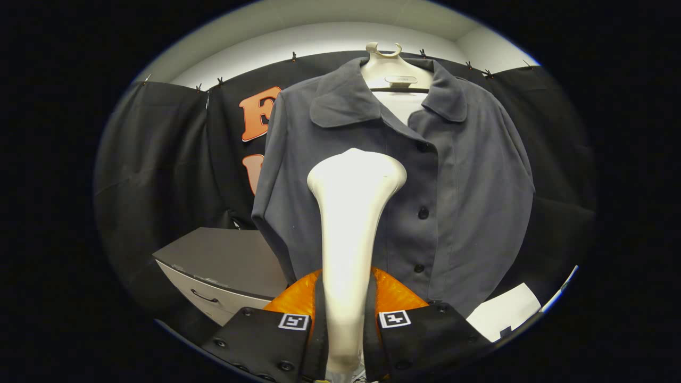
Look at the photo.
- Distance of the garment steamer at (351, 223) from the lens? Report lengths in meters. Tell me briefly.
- 0.118 m or so.
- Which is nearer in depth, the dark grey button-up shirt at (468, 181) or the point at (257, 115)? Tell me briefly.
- The dark grey button-up shirt at (468, 181) is nearer.
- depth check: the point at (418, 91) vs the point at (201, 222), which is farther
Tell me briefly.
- The farther one is the point at (201, 222).
